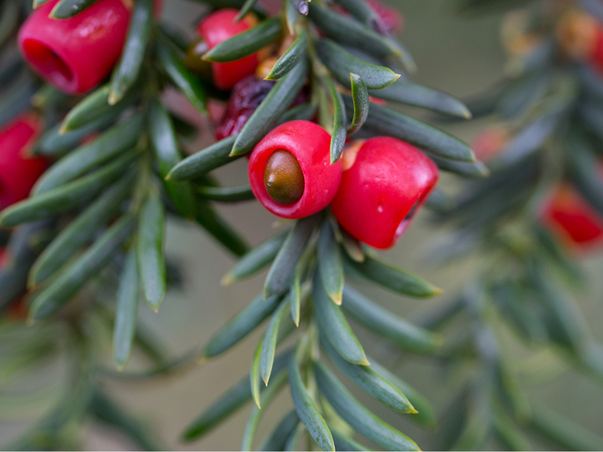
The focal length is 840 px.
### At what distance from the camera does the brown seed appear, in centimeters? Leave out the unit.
8.0

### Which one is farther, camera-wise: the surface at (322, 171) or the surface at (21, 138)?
surface at (21, 138)

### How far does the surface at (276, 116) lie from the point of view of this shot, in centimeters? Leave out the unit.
8.4

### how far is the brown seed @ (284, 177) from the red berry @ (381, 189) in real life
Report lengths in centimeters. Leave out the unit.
1.0

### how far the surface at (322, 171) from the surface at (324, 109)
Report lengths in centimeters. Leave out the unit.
1.0

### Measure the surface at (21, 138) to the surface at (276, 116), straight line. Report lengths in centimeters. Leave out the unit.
4.2

